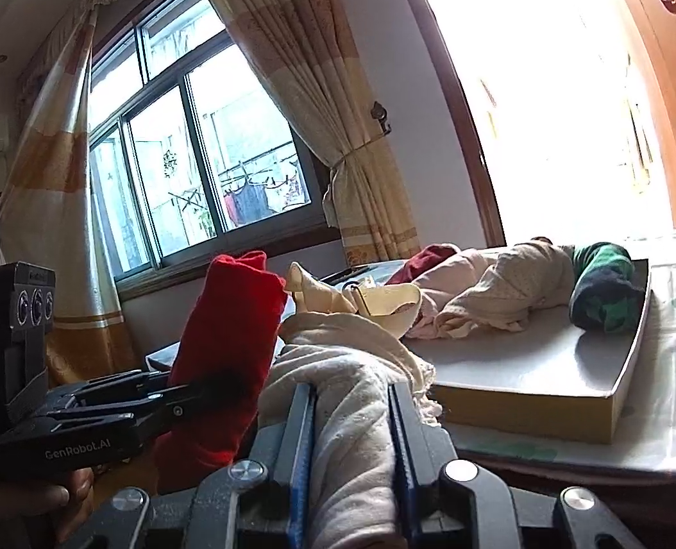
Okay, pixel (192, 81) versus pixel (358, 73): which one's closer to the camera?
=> pixel (358, 73)
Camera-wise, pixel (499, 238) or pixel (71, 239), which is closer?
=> pixel (499, 238)
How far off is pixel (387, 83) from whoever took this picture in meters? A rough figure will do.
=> 1.4
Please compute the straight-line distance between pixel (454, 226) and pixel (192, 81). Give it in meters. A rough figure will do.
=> 1.5
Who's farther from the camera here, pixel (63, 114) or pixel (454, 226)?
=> pixel (63, 114)
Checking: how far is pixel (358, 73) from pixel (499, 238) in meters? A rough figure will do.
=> 0.8
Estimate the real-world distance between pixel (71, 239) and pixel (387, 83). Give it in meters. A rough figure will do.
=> 1.7
